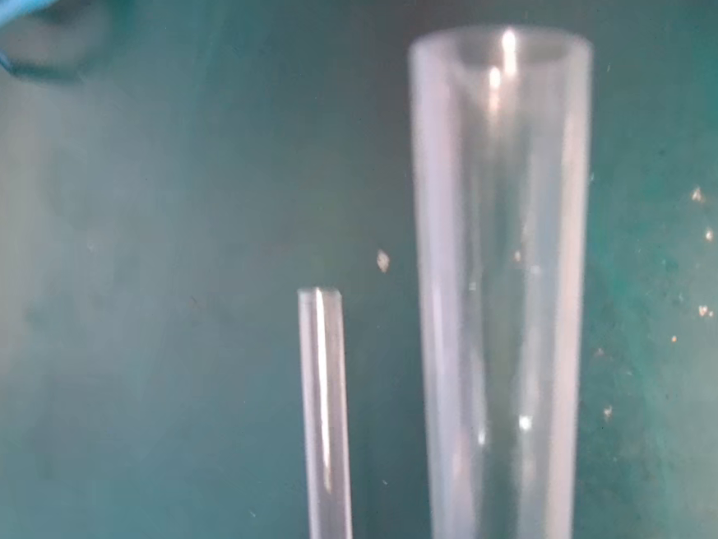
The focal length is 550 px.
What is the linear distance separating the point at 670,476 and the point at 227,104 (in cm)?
21.9

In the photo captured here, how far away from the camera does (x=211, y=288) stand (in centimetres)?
25.6

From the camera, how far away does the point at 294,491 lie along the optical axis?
221 mm

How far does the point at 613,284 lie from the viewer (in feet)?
0.525

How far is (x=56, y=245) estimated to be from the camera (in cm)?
31.5

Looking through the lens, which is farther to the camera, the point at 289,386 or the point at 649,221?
the point at 289,386

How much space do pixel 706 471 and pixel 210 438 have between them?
19.5cm

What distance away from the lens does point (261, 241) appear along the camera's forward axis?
24.3cm

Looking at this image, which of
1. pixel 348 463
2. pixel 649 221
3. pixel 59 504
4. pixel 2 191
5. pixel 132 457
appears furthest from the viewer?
pixel 2 191

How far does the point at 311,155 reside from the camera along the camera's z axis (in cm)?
23.4

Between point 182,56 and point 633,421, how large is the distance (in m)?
0.235

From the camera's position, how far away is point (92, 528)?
28.4 cm

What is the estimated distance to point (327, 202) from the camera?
22.7 centimetres

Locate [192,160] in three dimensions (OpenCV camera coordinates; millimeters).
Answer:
(-66, -41, 269)

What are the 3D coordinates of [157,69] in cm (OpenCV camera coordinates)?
(-8.2, -7.9, 28.6)

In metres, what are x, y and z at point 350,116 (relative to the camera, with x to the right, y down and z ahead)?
(0.000, -0.052, 0.225)

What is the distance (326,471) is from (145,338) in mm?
109

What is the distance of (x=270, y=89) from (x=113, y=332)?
128 millimetres

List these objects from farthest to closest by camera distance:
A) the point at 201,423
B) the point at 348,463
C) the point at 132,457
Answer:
1. the point at 132,457
2. the point at 201,423
3. the point at 348,463

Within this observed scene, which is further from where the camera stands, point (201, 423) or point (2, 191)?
point (2, 191)

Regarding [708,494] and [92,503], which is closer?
[708,494]

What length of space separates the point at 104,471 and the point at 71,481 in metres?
0.024

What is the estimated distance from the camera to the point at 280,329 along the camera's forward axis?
0.233m
